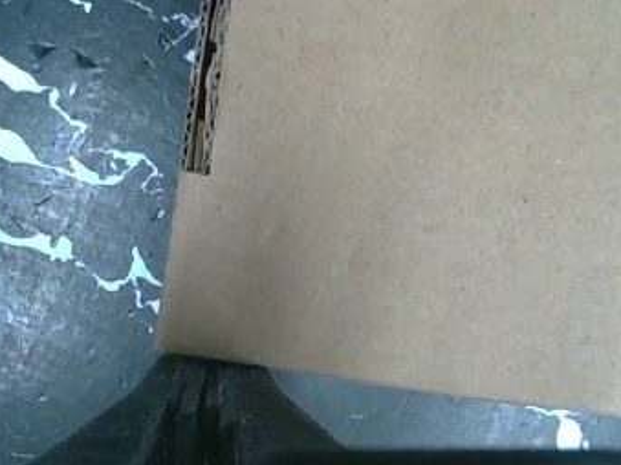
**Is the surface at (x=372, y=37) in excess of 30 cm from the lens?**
No

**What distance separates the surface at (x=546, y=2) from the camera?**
Around 12.0 cm

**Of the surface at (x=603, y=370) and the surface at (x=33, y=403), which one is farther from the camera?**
The surface at (x=33, y=403)

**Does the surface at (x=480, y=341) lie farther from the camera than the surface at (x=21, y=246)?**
No

